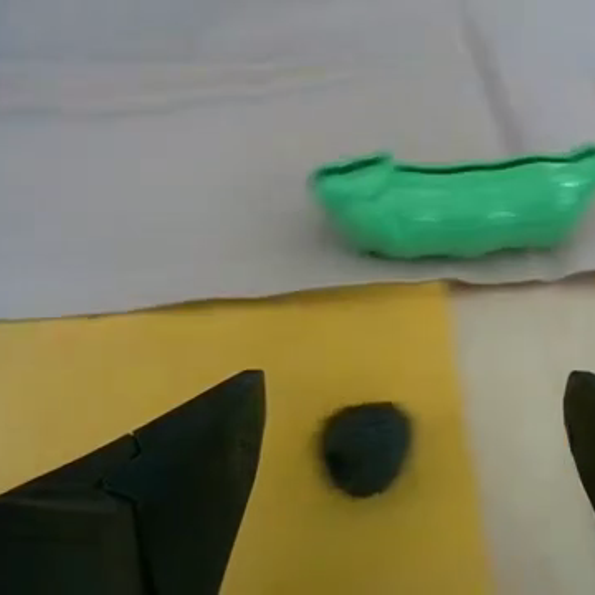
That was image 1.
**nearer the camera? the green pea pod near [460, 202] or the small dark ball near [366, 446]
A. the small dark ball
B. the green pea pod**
A

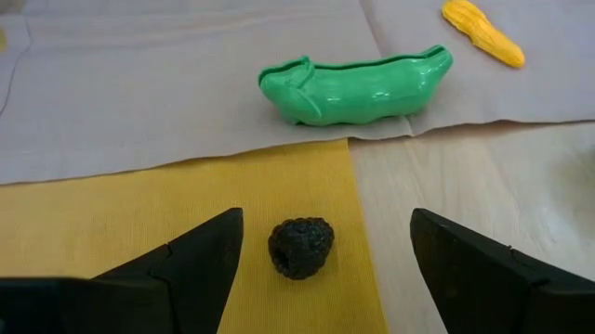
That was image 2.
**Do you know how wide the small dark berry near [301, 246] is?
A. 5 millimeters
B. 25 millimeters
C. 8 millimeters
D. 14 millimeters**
B

